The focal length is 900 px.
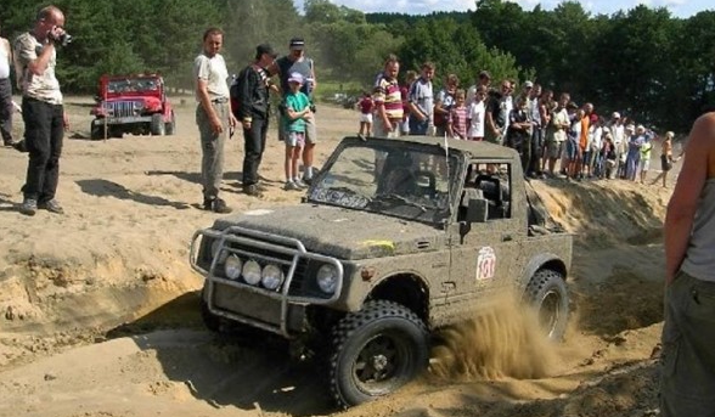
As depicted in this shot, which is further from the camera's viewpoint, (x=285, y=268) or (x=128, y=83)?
(x=128, y=83)

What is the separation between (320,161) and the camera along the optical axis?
15.4 metres

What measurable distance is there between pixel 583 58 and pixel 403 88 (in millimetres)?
58784

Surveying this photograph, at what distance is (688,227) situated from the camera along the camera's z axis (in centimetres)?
387

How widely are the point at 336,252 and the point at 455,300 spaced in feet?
4.25

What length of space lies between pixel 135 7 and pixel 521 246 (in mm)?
55581

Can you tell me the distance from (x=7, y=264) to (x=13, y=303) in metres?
0.38

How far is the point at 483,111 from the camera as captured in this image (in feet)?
48.7

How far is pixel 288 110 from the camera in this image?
11.6 meters

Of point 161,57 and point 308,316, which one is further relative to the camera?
point 161,57

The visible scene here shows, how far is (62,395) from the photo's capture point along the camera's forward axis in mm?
6174

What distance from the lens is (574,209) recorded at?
16.9 metres

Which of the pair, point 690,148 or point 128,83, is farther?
point 128,83

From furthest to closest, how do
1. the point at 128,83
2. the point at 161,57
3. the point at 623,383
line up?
the point at 161,57, the point at 128,83, the point at 623,383

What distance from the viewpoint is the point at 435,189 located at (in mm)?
7264

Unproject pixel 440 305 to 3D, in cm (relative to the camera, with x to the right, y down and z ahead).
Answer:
(64, 75, 694)

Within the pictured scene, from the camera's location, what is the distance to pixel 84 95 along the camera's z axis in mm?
49735

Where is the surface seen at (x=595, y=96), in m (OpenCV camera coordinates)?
(17.84, -8.39, 67.66)

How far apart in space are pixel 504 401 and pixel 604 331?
3.70 meters

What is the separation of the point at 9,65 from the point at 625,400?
10142 mm

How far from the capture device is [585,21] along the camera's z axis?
7741 cm

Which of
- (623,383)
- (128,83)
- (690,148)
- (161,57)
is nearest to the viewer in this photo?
(690,148)

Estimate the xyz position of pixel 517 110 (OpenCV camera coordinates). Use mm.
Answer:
(2778, -1711, 15649)
